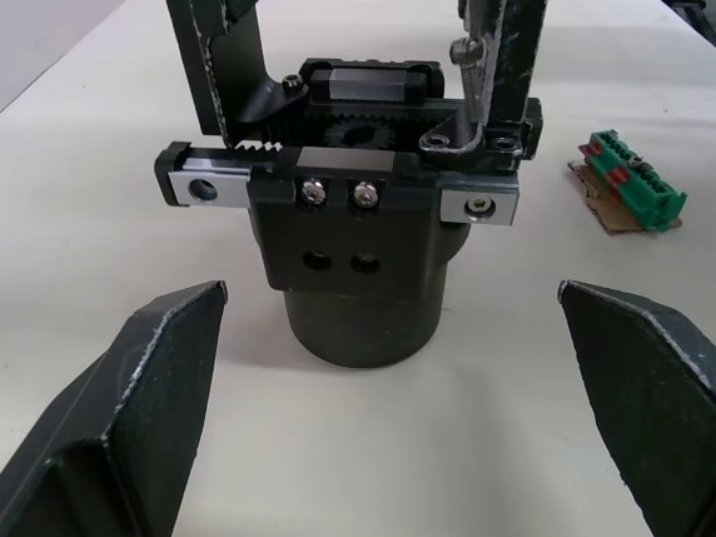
The estimated depth of the metal rail at pixel [470, 202] from the camera is 0.097 m.
The estimated distance from point [371, 517] to the metal rail at pixel [470, 202] is 0.073 m.
Comparing point [371, 517] and point [170, 14], the smaller distance from the camera belongs to point [170, 14].
The depth of point [50, 419] is 0.059 m.
For point [696, 423] versus point [237, 88], closer to the camera is point [696, 423].
Subtracting the depth of point [394, 258] from that of point [304, 433] gives 0.029 m.
